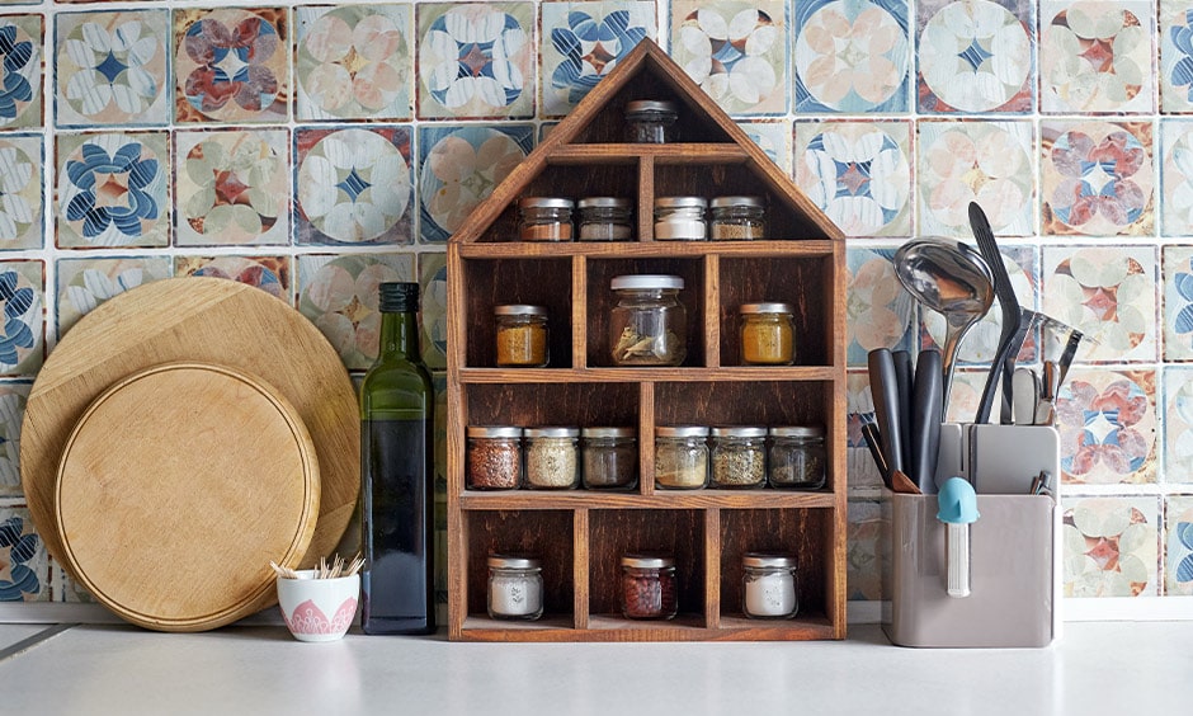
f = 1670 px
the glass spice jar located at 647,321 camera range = 4.2 feet
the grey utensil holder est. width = 0.4 feet
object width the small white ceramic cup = 0.2 feet
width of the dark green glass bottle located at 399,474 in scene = 0.2 feet
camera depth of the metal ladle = 4.3 feet
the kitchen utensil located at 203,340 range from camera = 4.4 feet
